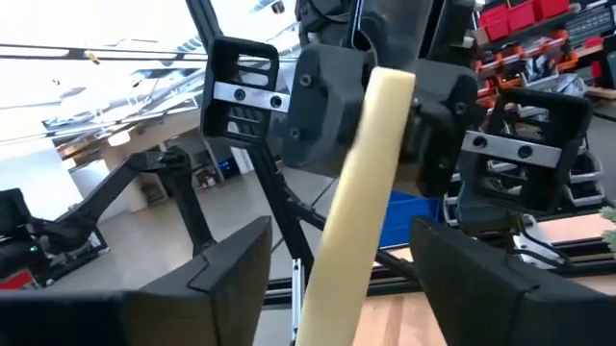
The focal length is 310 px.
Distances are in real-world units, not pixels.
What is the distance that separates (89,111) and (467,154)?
18.551 feet

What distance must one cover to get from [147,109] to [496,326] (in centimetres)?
554.8

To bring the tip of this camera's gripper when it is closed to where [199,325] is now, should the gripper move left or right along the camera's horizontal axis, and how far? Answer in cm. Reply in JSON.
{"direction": "left", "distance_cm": 3.0}

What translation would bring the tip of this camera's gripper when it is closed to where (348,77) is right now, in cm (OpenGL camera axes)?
(0.6, 5.9, -2.1)

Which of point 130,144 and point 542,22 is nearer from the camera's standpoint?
point 542,22

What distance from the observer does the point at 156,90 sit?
4.85m

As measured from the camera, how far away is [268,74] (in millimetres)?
173

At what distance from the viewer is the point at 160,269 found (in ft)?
12.16

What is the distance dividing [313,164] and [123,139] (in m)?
5.55

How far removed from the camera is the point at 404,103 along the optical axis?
7.9 cm

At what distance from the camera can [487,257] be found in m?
0.07

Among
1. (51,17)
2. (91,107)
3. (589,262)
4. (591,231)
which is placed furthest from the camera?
(91,107)

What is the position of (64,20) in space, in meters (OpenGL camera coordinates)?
(-2.293, 1.436, -2.873)

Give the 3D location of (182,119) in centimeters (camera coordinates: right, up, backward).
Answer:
(-207.5, 89.2, -506.0)

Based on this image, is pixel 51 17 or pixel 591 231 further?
pixel 51 17

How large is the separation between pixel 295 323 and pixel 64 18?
143.61 inches

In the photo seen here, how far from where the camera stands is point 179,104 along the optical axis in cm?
497.1

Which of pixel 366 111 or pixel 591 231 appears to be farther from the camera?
pixel 591 231

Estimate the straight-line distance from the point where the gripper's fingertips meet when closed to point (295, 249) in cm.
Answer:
54.8

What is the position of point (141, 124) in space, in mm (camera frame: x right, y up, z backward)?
(-2656, 785, -4872)

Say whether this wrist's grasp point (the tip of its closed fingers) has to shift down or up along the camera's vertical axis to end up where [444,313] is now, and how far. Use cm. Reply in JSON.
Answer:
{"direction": "down", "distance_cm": 1.9}

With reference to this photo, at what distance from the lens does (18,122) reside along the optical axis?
13.670 feet

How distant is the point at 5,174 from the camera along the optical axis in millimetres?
4155

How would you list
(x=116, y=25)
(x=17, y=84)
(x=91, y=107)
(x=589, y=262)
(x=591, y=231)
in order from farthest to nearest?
(x=91, y=107)
(x=17, y=84)
(x=116, y=25)
(x=591, y=231)
(x=589, y=262)

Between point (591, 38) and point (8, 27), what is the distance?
4.22 metres

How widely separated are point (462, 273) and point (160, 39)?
14.120 feet

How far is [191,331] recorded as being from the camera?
1.99 inches
